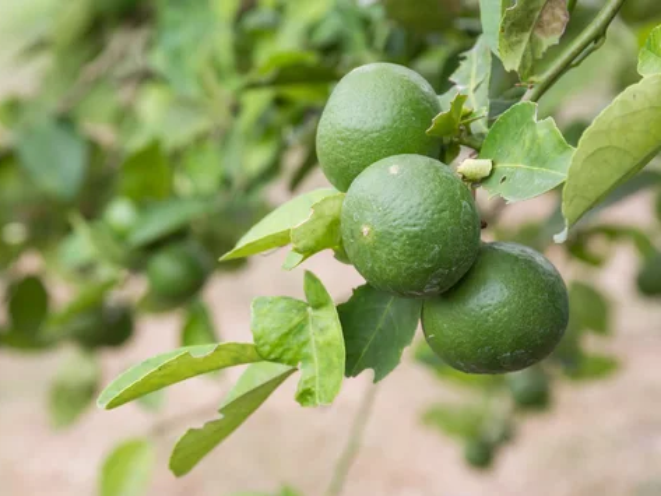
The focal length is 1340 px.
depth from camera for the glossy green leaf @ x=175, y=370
Depth: 16.9 in.
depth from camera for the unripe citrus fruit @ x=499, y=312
Depth: 17.3 in.
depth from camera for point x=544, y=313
Depth: 17.6 in.
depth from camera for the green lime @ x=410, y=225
Depth: 16.8 in.
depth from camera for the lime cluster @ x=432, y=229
Depth: 16.7 in.
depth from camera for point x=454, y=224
Depth: 16.8 in.
